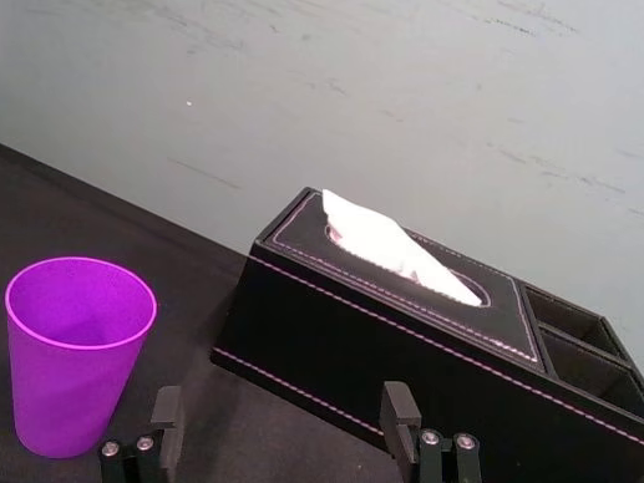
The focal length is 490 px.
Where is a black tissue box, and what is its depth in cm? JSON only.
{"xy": [527, 372], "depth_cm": 25.2}
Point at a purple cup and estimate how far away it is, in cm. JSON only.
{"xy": [81, 311], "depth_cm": 25.0}
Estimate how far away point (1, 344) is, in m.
0.282
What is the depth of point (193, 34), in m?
0.658
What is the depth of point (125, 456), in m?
0.149
